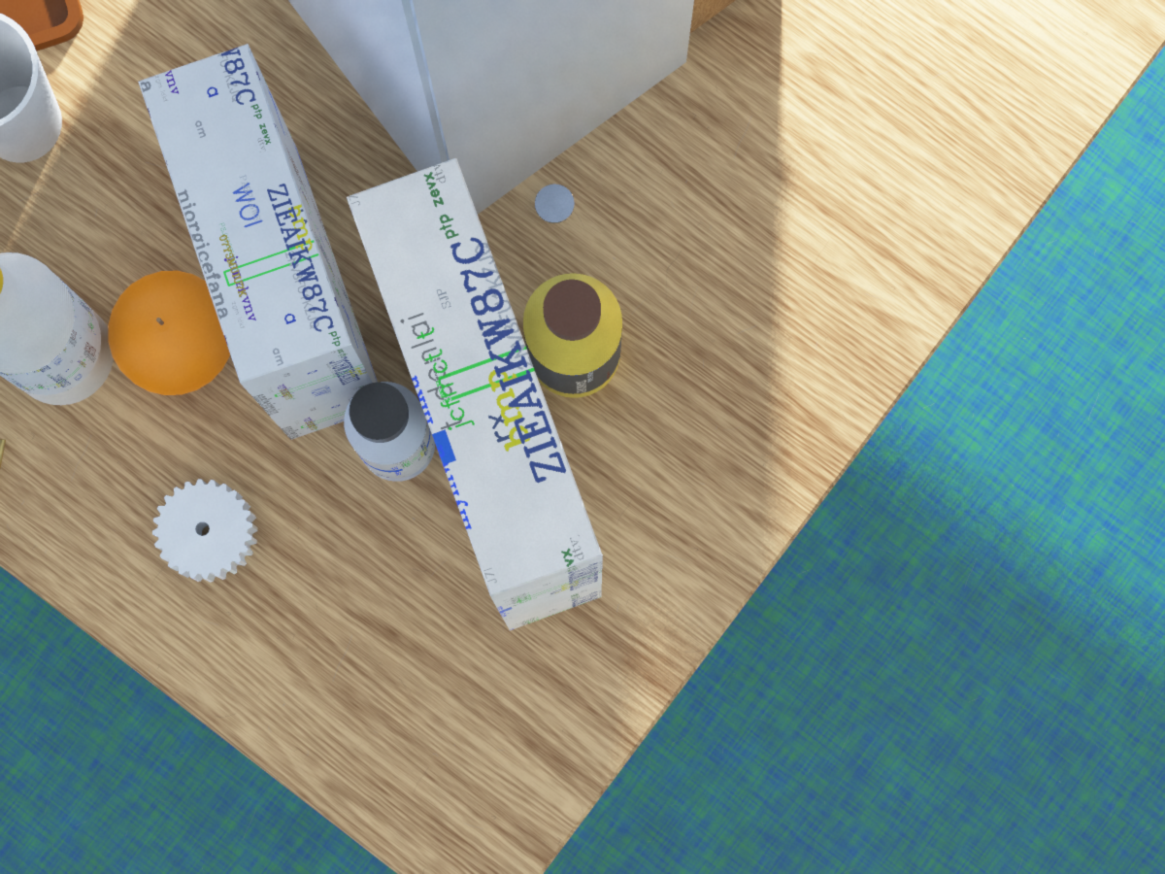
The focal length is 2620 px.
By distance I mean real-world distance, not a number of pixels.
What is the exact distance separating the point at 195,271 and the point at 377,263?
30.6 centimetres

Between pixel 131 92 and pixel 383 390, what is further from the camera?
pixel 131 92

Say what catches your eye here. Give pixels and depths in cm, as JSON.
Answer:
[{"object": "gear", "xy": [190, 523], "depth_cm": 145.1}]

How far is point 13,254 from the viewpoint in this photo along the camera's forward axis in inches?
53.09

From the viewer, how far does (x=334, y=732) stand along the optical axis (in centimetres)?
146.0

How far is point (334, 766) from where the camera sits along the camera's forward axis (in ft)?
4.781

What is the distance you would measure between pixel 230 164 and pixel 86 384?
0.229 meters

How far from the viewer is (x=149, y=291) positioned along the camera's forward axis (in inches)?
56.39

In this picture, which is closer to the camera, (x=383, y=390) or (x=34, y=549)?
(x=383, y=390)

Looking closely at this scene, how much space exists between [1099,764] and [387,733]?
82.3 centimetres

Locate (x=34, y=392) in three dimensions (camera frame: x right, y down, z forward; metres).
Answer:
(-0.301, -0.024, 1.439)

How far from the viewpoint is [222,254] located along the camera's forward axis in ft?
4.190

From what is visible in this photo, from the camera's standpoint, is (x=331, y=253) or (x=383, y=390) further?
(x=331, y=253)

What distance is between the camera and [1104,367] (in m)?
2.131

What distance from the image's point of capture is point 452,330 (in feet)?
3.975

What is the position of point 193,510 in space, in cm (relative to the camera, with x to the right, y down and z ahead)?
(-21.6, 4.1, 145.2)

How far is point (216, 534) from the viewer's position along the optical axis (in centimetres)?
145.0

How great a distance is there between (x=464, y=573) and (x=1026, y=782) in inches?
30.41
